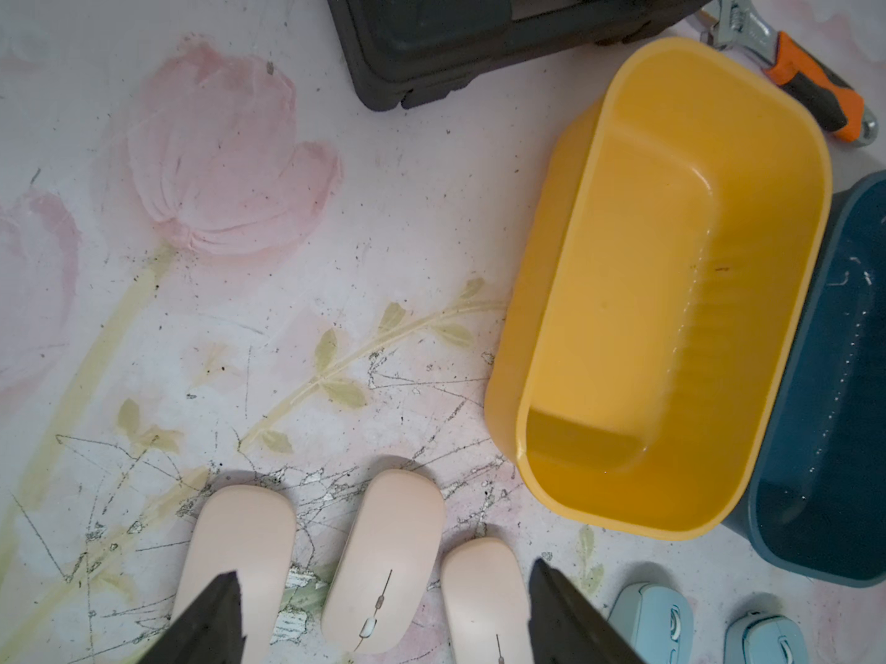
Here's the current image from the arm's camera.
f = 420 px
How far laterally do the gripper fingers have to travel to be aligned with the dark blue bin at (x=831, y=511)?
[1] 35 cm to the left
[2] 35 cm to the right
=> 2
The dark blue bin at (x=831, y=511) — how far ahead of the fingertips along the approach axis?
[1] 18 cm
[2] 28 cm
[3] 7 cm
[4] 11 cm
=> 1
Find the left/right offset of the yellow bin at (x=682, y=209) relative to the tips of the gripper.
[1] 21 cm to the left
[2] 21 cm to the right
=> 2
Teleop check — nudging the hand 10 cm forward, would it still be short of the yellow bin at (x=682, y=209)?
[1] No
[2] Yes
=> 2
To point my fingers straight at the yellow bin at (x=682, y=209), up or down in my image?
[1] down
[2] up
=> 2
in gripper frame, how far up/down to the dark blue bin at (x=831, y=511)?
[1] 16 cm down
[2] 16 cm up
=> 1
